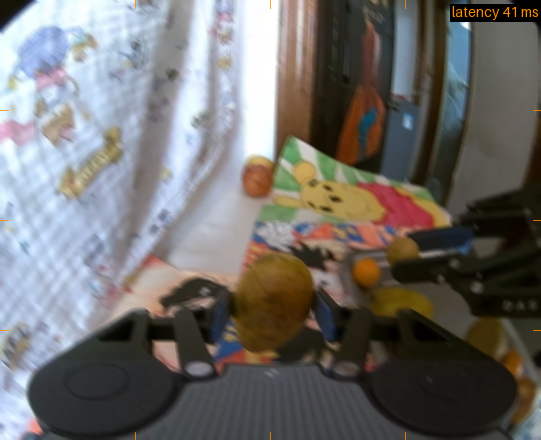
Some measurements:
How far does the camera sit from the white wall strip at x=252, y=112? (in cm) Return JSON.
{"estimate_cm": 50.8}

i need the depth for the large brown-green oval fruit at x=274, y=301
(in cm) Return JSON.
{"estimate_cm": 13.8}

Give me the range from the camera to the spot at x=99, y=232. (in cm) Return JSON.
{"estimate_cm": 16.7}

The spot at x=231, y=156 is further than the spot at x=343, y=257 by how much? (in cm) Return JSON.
{"estimate_cm": 15.6}

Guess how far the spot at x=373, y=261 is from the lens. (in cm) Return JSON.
{"estimate_cm": 28.7}

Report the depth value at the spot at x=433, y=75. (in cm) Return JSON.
{"estimate_cm": 156.6}

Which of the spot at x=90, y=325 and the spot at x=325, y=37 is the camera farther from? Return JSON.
{"estimate": "spot at x=325, y=37"}

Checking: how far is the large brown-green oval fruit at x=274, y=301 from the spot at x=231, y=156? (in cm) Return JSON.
{"estimate_cm": 41.0}

